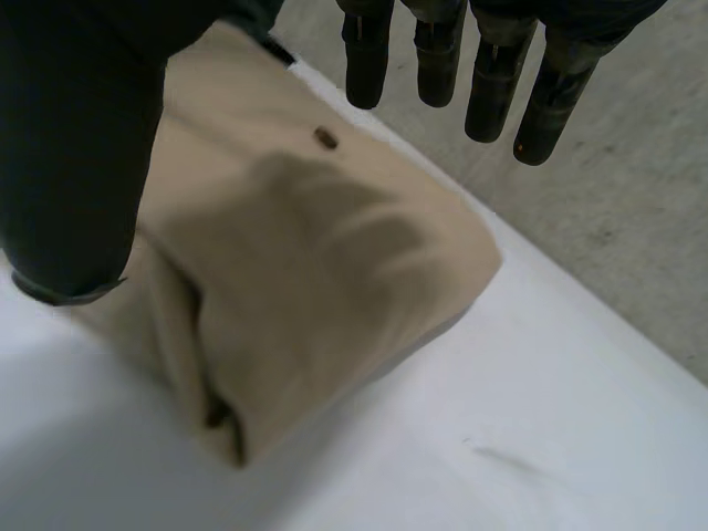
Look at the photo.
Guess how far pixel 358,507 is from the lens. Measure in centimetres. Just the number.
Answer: 14.8
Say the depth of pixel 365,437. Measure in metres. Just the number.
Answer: 0.174
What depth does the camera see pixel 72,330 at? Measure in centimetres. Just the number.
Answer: 14.2
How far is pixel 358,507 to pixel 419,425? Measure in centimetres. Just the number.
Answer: 5.7
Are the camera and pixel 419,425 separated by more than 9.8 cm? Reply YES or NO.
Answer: YES.
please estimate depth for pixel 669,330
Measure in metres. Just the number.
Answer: 0.590
